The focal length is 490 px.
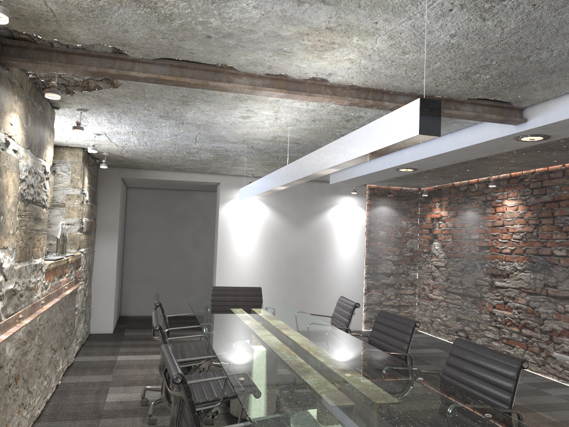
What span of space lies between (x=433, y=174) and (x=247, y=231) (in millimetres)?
2629

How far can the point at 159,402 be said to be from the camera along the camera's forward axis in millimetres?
3428

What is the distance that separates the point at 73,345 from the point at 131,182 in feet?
9.30

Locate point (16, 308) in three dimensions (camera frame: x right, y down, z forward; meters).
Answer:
(-1.48, 0.53, 2.73)

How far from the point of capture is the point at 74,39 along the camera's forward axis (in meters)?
2.21

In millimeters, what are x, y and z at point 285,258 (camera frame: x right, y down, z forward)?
(20, 640, 6967)

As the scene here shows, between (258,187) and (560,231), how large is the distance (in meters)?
2.36

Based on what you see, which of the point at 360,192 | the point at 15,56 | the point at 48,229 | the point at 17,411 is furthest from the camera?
the point at 360,192

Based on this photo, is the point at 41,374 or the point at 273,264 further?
the point at 273,264

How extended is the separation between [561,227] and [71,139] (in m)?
4.29

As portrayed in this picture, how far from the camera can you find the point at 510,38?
6.59ft

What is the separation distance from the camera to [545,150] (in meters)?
4.00

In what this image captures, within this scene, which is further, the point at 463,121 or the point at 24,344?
the point at 463,121

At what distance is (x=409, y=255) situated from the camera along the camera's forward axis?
6.02m

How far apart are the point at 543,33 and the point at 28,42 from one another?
224cm

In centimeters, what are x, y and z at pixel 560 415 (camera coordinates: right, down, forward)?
(208, 152, 372)

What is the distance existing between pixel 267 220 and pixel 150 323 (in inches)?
89.3

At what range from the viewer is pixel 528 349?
407 cm

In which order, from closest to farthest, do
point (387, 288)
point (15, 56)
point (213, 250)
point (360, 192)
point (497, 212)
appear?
point (15, 56)
point (497, 212)
point (387, 288)
point (360, 192)
point (213, 250)

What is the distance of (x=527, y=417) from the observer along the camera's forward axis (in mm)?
3790

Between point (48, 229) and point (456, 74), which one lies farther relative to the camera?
point (48, 229)

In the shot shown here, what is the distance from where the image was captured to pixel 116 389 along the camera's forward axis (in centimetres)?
408

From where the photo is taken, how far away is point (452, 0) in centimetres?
171
